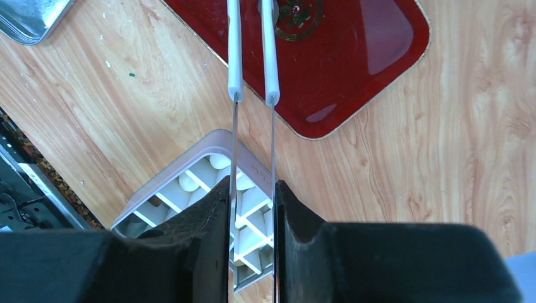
Question: Seen from the wrist camera, is moving the silver tray at column 30, row 17 toward the red tray at column 359, row 41 a move to the right or to the left?
Answer: right

Question: Does pushing the gripper 0.3 meters ahead make its fingertips overshoot the silver tray at column 30, row 17? Yes or no?
Answer: yes

